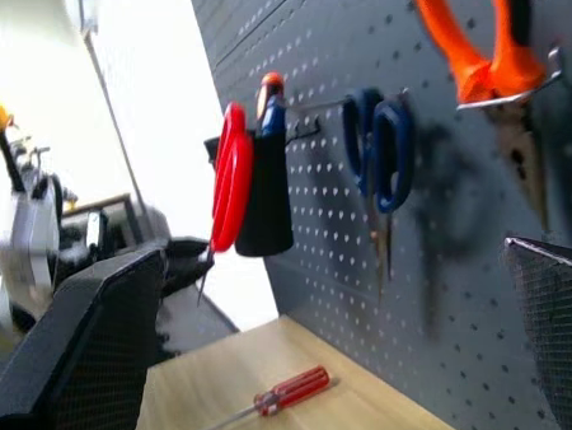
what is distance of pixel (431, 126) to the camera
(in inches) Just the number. 12.7
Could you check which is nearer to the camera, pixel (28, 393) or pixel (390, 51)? pixel (28, 393)
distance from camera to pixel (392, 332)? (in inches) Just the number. 18.8
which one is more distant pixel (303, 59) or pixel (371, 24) pixel (303, 59)
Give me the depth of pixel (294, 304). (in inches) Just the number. 29.8
